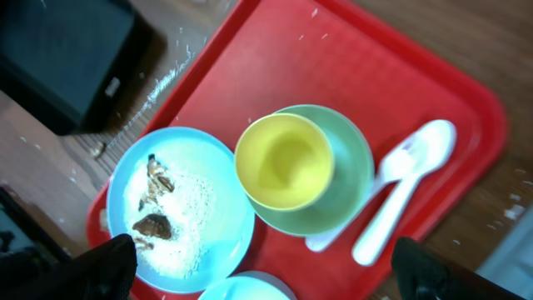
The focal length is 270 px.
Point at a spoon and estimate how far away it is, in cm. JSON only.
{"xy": [430, 153], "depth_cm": 25.4}
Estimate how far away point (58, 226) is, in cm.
36.9
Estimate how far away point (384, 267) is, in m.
0.262
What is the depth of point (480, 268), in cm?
25.0
